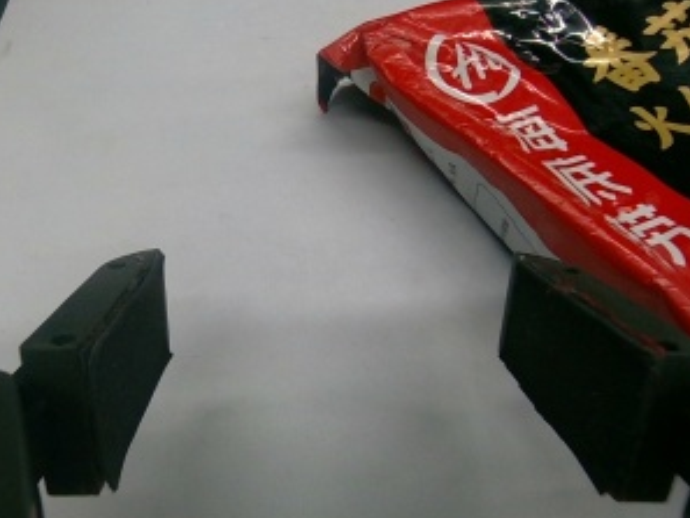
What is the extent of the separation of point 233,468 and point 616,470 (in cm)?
7.3

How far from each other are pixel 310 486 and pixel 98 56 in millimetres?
187

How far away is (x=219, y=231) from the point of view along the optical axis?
5.78 inches

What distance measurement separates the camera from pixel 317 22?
8.56 inches

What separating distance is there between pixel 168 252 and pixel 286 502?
2.96 inches

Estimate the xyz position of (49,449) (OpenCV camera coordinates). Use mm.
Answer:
(-40, 26, 64)

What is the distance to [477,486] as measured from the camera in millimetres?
110

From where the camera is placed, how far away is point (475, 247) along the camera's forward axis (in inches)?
5.85

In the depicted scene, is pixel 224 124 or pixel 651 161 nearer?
pixel 651 161

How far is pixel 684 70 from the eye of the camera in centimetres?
15.7

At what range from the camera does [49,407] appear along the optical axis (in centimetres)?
6.3

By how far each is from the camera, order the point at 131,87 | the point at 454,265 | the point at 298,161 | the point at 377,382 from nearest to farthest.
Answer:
the point at 377,382 → the point at 454,265 → the point at 298,161 → the point at 131,87

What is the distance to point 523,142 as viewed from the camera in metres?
0.14

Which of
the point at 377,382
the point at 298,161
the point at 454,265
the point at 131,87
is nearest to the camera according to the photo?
the point at 377,382

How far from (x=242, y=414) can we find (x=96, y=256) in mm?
65

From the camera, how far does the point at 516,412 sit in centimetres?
12.1

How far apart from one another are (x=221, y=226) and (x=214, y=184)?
1.8 centimetres

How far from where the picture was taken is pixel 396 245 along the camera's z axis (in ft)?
0.48

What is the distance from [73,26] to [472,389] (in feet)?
0.72

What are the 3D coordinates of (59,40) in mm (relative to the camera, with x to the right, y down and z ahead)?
(-124, -95, 204)

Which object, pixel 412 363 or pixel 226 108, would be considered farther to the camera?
pixel 226 108

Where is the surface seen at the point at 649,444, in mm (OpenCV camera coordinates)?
(38, 24, 68)

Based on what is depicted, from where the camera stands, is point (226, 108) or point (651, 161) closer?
point (651, 161)
